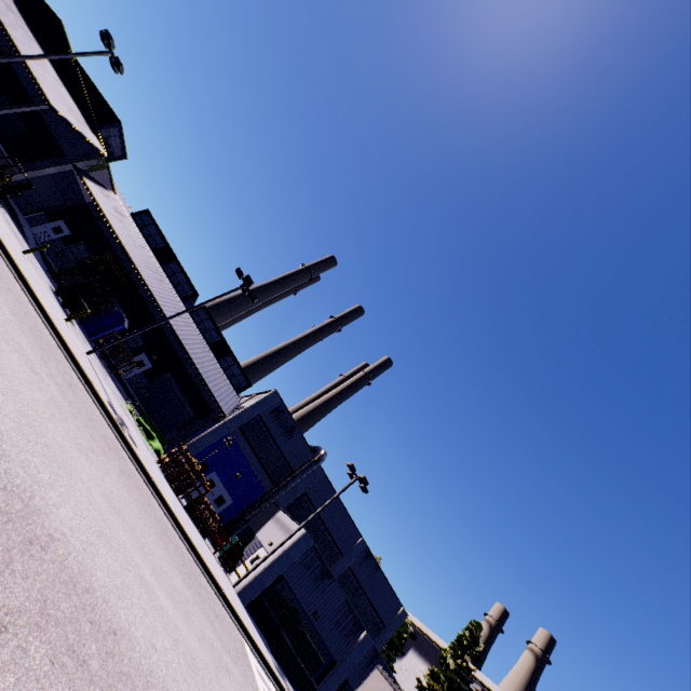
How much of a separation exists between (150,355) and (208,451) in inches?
486

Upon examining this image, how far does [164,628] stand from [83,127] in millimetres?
34613

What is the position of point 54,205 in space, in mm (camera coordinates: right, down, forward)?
(-26700, -12830, 31703)

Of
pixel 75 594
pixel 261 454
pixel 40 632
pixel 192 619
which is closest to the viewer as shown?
pixel 40 632

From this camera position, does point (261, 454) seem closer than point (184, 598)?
No

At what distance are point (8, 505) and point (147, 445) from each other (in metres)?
20.0

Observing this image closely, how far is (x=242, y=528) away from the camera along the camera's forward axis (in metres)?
27.7

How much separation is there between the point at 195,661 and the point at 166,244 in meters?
39.6

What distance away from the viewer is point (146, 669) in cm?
555

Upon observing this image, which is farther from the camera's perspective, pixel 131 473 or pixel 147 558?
pixel 131 473

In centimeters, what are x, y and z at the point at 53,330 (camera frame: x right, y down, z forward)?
(-1228, -61, 1452)

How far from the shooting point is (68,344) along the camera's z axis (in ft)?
48.2

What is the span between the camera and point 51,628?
4012mm

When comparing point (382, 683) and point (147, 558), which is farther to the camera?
point (382, 683)

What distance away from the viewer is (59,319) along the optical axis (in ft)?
55.6

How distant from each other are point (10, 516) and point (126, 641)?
2.80 metres

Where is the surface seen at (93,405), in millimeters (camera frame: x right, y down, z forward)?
(-10221, 2429, 14008)

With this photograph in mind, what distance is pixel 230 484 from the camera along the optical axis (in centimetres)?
2802

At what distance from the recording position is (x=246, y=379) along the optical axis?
40.1 meters

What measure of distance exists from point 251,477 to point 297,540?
8695 millimetres

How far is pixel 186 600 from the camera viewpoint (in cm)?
1013

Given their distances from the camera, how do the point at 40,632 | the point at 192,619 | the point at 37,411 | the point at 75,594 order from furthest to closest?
the point at 192,619
the point at 37,411
the point at 75,594
the point at 40,632

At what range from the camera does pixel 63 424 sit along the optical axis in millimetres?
8836
